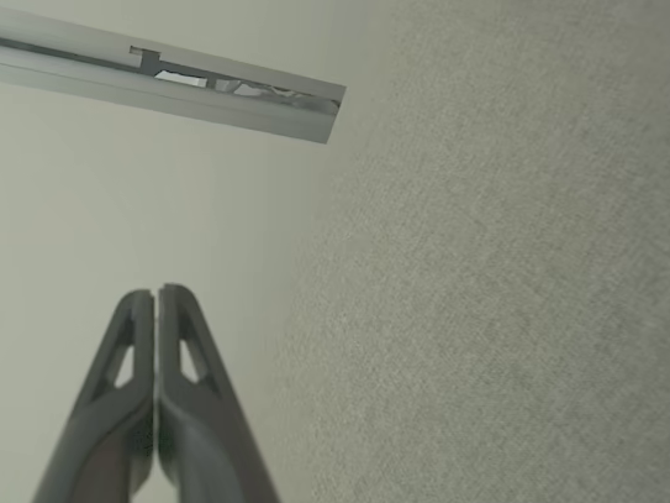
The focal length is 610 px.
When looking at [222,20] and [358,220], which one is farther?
[222,20]

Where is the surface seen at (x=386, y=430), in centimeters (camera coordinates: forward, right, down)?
(26.2, 2.0, 7.2)

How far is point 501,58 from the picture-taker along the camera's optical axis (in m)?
0.25

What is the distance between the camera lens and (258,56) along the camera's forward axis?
2.217 feet

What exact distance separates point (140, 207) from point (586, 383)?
1.942 feet

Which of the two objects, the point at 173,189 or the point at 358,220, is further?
the point at 173,189

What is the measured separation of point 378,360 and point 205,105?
18.92 inches

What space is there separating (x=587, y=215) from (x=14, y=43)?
1.957ft

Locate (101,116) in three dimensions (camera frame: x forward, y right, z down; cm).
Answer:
(64.4, -25.5, -15.2)

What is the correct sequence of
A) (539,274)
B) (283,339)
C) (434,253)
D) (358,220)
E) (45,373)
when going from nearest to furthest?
1. (539,274)
2. (434,253)
3. (358,220)
4. (283,339)
5. (45,373)

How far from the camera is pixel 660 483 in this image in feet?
0.55

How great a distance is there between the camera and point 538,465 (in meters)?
0.20

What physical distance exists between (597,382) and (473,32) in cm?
15.1

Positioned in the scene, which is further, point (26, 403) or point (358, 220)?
point (26, 403)

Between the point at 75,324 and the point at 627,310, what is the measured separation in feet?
2.24

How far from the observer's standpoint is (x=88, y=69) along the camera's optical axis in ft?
2.04

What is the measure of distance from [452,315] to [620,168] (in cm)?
7.5

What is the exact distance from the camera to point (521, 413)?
0.677 feet

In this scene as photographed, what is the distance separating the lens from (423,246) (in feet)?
0.88

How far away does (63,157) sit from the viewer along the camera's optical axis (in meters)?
0.65

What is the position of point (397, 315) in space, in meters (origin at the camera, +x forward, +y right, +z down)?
(0.274, 0.025, 0.027)

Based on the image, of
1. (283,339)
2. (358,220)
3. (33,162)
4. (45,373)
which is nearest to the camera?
(358,220)

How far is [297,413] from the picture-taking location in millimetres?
346
